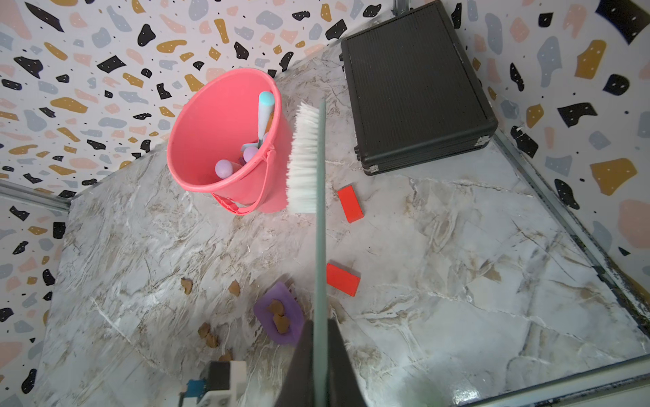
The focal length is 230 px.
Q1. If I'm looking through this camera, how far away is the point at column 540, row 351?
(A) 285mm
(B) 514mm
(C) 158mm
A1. (A) 285mm

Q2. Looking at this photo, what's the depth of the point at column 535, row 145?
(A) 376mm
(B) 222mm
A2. (A) 376mm

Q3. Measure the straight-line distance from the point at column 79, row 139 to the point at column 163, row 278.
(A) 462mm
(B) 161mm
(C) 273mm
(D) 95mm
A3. (A) 462mm

